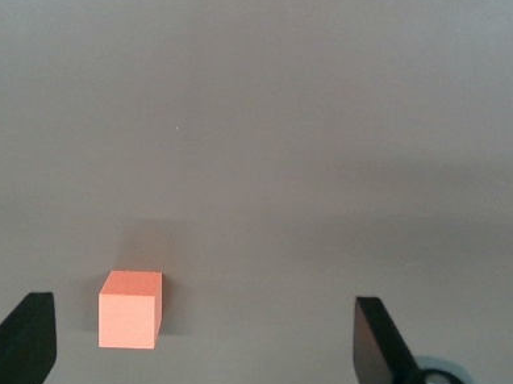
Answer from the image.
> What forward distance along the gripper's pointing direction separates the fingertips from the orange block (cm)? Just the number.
36.8
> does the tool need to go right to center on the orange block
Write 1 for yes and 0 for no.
0
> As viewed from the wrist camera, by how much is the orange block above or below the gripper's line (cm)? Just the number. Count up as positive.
-19.1
